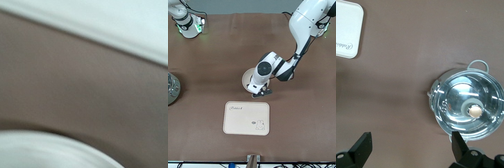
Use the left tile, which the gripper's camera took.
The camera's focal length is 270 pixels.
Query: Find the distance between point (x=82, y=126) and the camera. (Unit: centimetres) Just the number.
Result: 18.7
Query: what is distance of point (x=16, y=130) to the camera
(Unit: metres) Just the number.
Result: 0.179
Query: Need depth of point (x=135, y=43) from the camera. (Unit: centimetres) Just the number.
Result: 17.9
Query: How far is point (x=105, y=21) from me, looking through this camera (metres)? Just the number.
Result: 0.174
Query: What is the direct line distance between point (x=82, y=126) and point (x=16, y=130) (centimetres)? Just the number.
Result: 4.6
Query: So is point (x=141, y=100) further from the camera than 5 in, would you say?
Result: Yes
